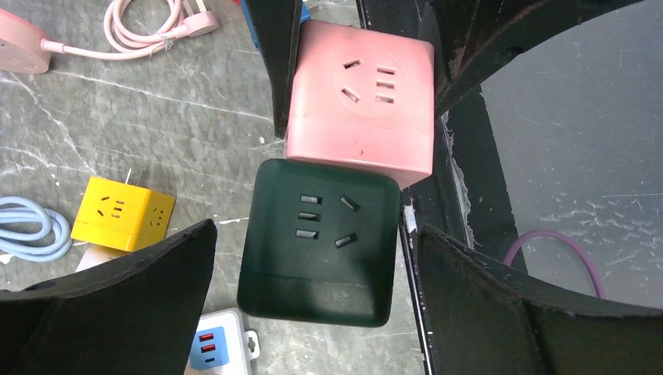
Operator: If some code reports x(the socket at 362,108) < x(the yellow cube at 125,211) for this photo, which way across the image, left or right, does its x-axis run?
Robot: left
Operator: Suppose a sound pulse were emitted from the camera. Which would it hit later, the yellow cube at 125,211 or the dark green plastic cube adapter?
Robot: the yellow cube
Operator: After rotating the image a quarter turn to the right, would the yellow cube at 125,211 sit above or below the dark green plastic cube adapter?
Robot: above
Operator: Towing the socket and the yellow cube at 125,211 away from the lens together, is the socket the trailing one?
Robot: yes
